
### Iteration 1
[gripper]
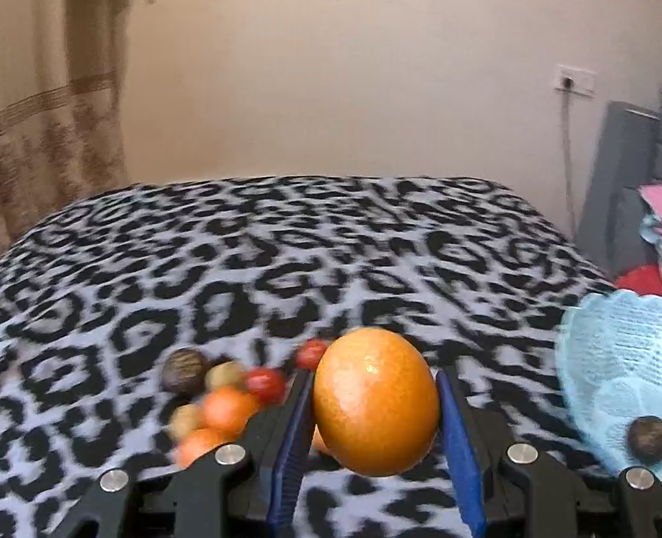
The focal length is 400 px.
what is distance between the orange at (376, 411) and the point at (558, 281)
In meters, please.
0.371 m
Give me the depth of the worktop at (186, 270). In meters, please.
0.385 m

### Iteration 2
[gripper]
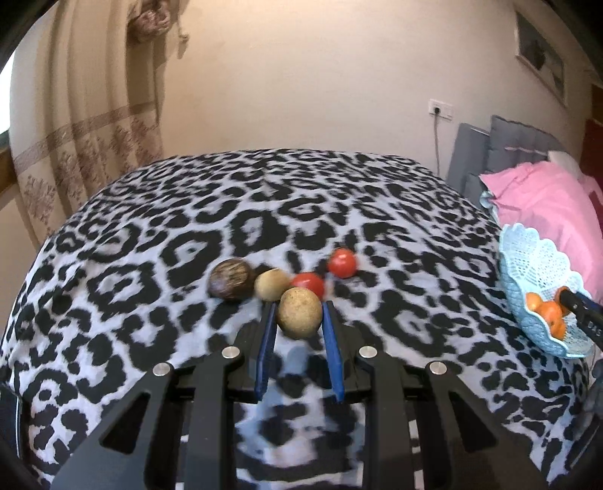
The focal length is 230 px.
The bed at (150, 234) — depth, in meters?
0.234 m
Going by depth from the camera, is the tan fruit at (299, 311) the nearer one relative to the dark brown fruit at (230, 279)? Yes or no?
yes

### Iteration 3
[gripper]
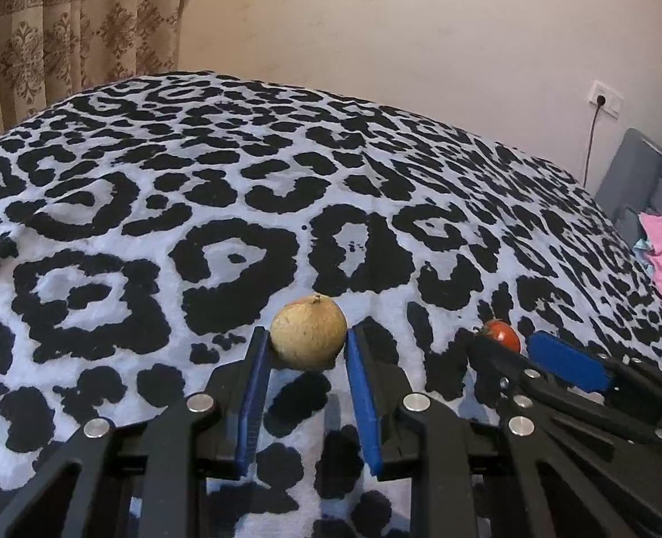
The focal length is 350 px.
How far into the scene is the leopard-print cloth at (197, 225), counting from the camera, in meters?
0.195 m
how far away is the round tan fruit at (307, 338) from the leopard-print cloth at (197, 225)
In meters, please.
0.118 m
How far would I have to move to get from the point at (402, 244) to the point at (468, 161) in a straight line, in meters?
0.208 m
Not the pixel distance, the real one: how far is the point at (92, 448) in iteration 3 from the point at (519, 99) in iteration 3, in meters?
1.286 m
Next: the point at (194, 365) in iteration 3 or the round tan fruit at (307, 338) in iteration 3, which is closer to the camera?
the round tan fruit at (307, 338) in iteration 3
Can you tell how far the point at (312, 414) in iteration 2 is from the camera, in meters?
0.119 m
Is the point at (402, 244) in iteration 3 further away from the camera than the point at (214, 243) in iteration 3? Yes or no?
yes
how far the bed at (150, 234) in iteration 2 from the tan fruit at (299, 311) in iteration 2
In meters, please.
0.220 m
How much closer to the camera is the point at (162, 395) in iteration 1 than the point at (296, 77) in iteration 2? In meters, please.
0.611 m
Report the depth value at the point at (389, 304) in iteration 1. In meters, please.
0.354 m
